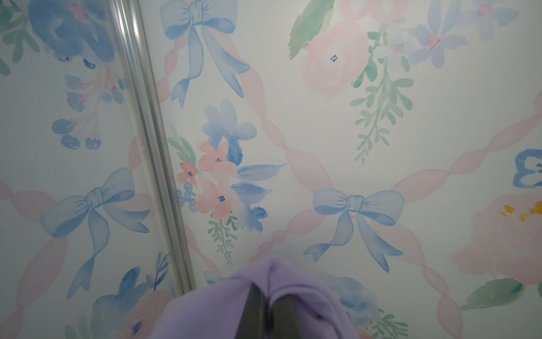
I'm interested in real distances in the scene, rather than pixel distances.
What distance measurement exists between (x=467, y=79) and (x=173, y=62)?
0.441 metres

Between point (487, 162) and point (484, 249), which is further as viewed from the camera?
point (484, 249)

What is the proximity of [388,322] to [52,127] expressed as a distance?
65.2 centimetres

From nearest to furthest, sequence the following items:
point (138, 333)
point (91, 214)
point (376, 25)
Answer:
1. point (376, 25)
2. point (91, 214)
3. point (138, 333)

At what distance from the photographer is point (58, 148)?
0.916ft

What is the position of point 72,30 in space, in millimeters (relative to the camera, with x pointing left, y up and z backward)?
(284, 186, -282)

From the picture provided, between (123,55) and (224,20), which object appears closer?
(224,20)

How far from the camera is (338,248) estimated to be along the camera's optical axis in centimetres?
38.4

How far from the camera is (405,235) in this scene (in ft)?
1.102

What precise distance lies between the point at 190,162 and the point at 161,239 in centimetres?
20.2

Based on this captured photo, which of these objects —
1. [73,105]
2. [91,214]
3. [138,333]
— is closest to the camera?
[73,105]

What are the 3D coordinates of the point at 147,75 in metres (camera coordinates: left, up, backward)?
(0.230, 0.164, -0.368)

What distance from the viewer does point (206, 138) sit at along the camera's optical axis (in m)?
0.394

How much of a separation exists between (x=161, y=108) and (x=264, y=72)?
0.743 ft

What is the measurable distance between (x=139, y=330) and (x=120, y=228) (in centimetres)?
24.2

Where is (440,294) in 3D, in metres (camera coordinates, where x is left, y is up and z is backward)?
(-0.295, -0.203, -0.349)

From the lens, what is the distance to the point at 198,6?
0.317m

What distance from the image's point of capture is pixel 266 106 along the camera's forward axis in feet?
1.108

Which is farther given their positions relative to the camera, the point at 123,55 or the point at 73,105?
the point at 123,55

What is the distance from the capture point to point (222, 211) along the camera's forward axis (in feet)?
1.457

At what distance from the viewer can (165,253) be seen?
0.493 metres

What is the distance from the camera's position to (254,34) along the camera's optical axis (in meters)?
0.307

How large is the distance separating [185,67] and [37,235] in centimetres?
31.8
